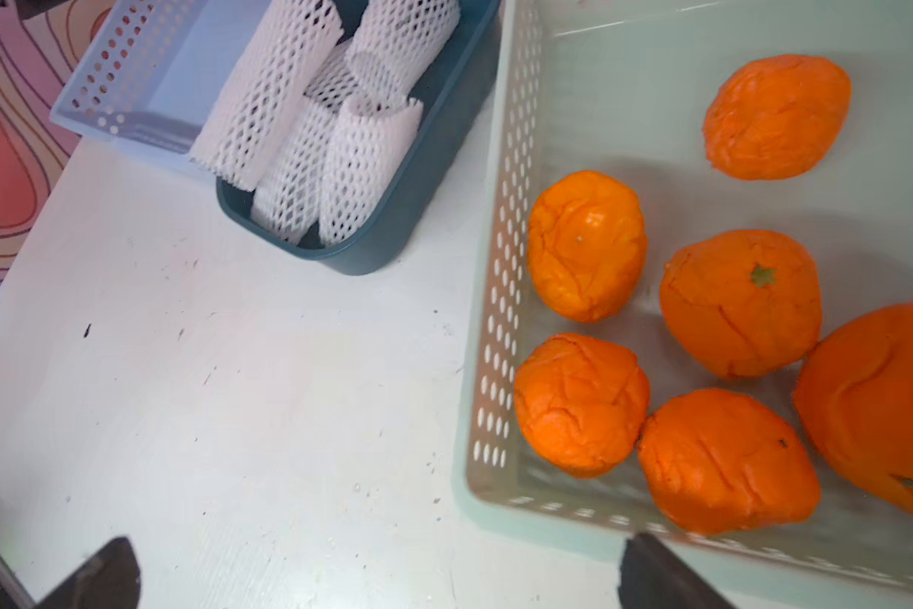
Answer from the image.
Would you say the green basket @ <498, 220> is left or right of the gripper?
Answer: Right, I think.
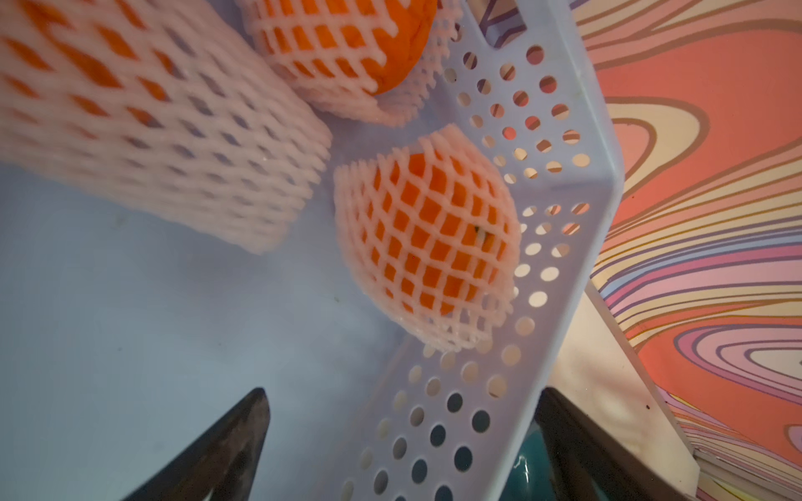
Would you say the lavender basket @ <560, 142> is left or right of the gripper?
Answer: Right, I think.
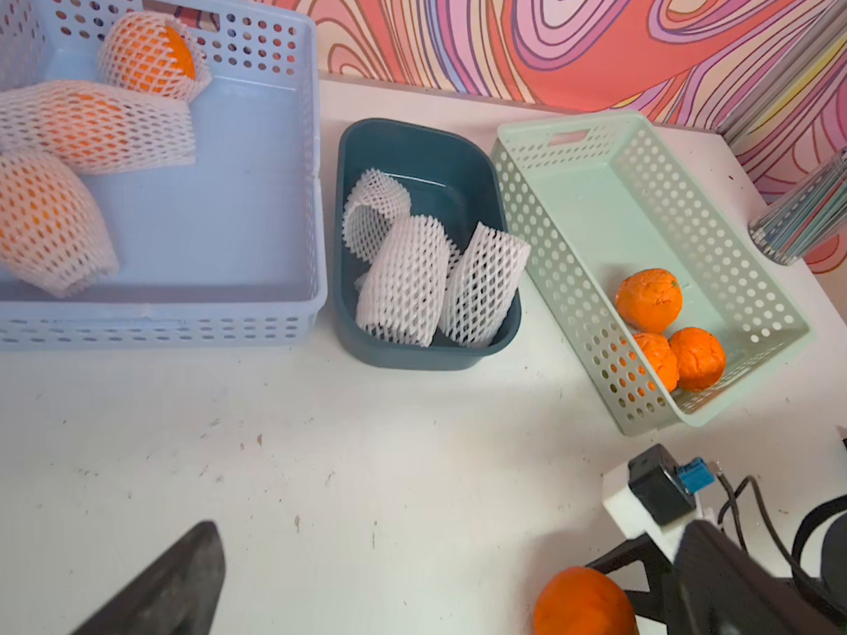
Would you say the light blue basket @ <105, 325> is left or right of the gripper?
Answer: Left, I think.
